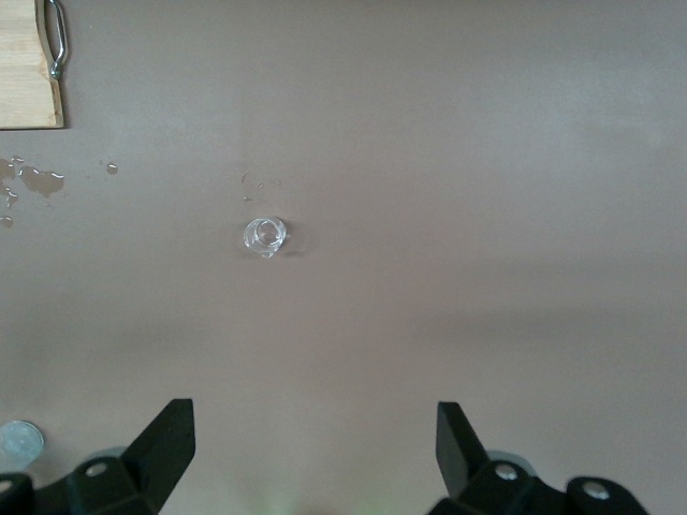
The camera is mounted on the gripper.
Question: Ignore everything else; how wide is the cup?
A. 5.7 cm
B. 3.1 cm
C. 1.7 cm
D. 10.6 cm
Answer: A.

